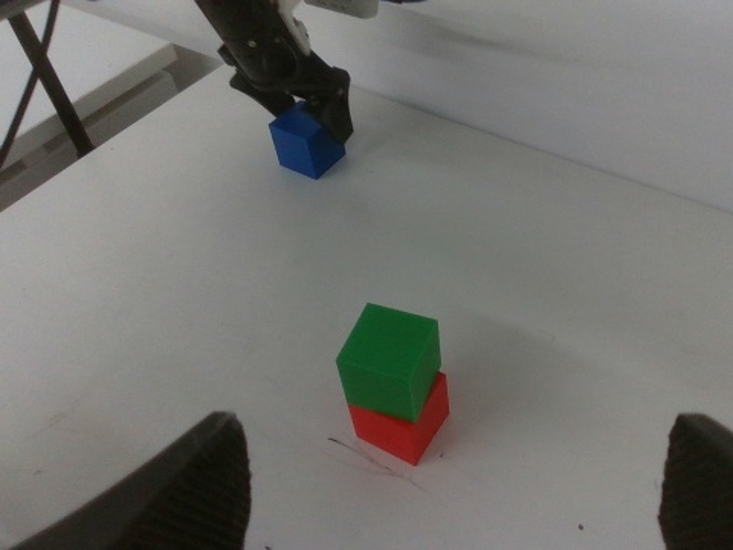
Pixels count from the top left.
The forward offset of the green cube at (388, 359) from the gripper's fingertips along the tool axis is 10.7 inches.
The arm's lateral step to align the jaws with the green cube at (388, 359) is 1.0 inches left.
